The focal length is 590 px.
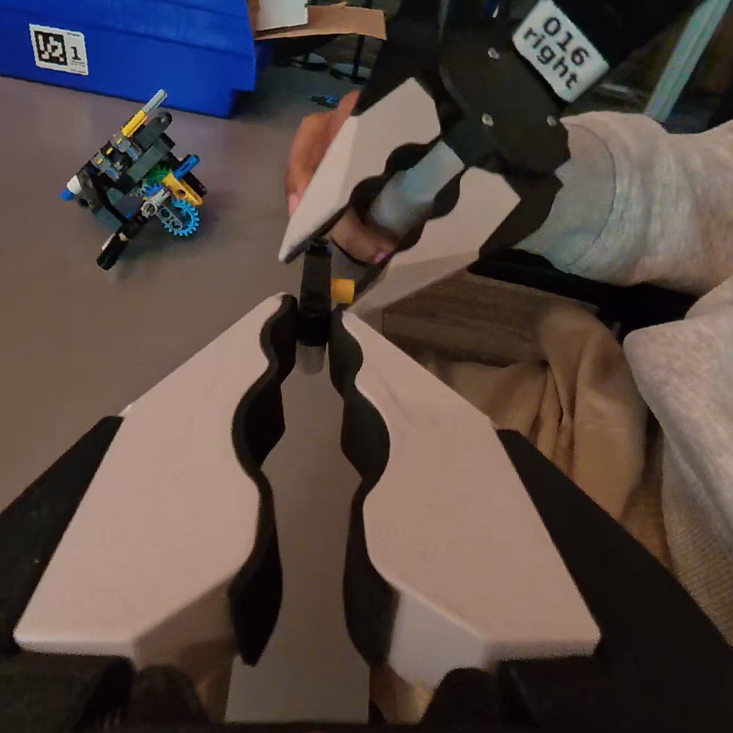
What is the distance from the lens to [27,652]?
6.1 centimetres

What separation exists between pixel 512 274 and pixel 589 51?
17.6 centimetres

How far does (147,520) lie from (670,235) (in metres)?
0.374

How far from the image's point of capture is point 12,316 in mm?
255

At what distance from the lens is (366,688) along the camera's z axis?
0.569 feet

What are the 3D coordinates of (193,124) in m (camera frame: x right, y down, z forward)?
(-0.139, -0.191, 0.459)

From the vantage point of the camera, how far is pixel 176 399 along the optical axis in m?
0.098

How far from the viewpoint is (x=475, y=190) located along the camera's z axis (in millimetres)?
241

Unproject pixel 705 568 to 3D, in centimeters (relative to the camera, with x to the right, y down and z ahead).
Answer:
(11.1, 6.7, 20.7)

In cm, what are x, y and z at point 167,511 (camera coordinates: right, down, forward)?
(-2.7, 1.9, 7.7)

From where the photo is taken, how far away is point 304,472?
22.8cm

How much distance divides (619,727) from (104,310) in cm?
26.7

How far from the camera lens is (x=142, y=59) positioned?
17.39 inches

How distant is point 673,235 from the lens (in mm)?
370

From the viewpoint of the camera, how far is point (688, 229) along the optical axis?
369mm
